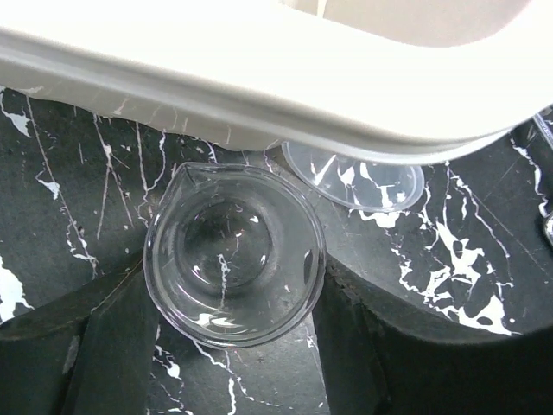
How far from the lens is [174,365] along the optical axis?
0.176 meters

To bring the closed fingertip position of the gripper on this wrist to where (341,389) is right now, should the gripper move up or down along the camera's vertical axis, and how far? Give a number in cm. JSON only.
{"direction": "down", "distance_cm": 3.4}

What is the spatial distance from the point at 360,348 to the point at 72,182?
0.482 feet

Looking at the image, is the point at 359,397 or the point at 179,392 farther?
the point at 179,392

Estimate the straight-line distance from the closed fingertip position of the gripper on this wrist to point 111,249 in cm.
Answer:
6.7

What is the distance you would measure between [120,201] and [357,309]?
0.126m

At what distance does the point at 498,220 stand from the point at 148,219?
19.0 cm

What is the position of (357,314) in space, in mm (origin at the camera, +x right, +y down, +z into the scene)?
(20, 27, 96)

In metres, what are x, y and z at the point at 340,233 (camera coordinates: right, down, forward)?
(0.033, 0.014, 0.198)

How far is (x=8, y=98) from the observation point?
163 millimetres

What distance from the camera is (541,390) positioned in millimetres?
44

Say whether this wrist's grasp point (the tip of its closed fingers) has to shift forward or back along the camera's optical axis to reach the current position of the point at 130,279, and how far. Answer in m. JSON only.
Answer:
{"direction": "back", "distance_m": 0.043}

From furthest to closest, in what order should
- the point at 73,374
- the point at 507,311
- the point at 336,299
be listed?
the point at 507,311 > the point at 336,299 > the point at 73,374

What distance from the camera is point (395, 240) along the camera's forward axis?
0.671 feet

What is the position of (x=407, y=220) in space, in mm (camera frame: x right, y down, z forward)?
(70, 7, 207)

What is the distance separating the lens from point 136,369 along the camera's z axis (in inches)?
4.33

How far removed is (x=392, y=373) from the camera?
74 millimetres

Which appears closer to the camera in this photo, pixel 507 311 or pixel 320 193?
pixel 320 193

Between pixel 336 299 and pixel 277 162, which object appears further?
pixel 277 162

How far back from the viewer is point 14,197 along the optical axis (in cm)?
16.2

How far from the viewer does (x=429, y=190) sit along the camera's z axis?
21.0 centimetres

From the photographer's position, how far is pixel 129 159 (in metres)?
0.175

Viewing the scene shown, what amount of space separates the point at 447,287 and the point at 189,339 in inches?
5.51

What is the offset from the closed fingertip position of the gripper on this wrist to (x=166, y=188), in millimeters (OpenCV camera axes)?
(-38, -28, 30)

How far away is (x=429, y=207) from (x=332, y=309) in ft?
0.372

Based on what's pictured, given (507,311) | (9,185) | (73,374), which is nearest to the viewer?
(73,374)

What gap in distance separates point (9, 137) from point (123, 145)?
5.2cm
